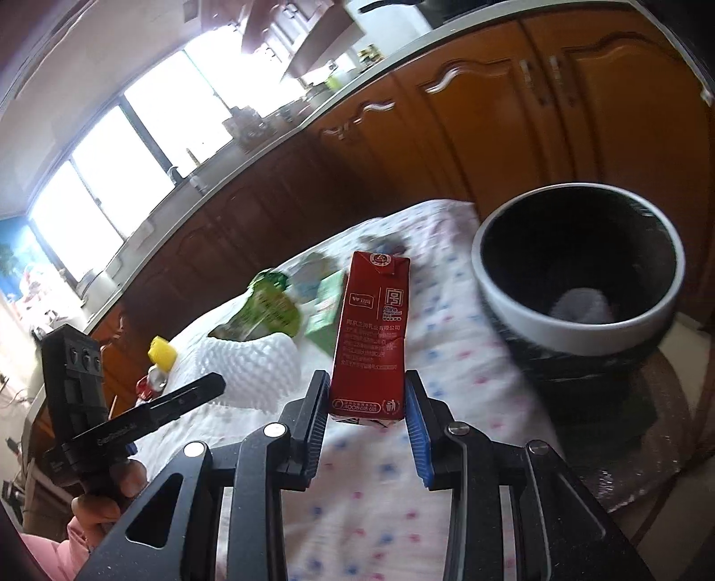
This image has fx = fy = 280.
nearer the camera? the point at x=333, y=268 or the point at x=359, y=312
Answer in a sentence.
Of the point at x=333, y=268 and the point at x=359, y=312, the lower depth value goes to the point at x=359, y=312.

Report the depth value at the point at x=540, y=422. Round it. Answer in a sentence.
The camera is separated from the point at x=540, y=422 by 14 centimetres.

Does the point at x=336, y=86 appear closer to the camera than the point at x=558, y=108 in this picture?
No

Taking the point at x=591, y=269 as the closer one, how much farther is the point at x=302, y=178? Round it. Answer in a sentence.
Behind the point at x=591, y=269, at a greater camera distance, sits the point at x=302, y=178, by 120 centimetres.

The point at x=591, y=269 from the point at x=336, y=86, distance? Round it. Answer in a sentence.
The real-world distance between the point at x=591, y=269 and the point at x=336, y=86 is approximately 146 centimetres.

